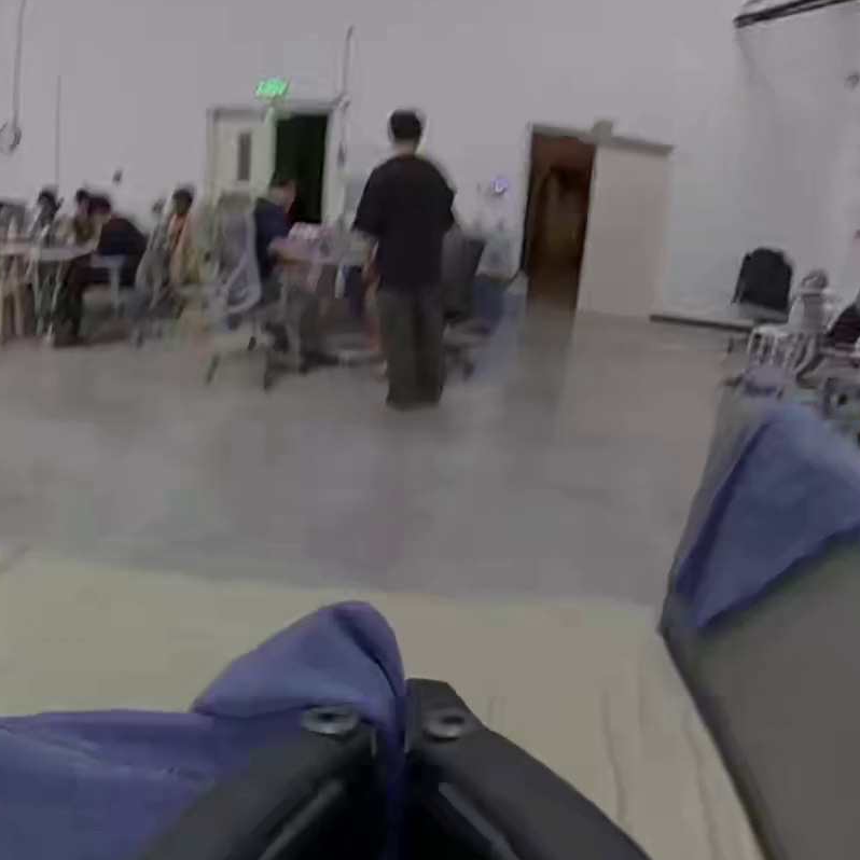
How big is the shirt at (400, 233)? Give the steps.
Physical size ≈ 75.2 cm
Edges: (387, 287), (420, 156)
Apparent size = √((420 − 387)² + (287 − 156)²) = 135 px
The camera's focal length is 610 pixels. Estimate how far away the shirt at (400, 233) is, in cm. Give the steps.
Distance from the camera = focal length × physical size / apparent size = 610 × 75.2 / 135 = 339.8 cm
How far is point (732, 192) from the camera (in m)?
6.208
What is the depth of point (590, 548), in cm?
231.8
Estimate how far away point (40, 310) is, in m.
4.587
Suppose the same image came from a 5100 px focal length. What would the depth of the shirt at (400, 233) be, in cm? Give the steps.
Distance from the camera = focal length × physical size / apparent size = 5100 × 75.2 / 135 = 2840.9 cm
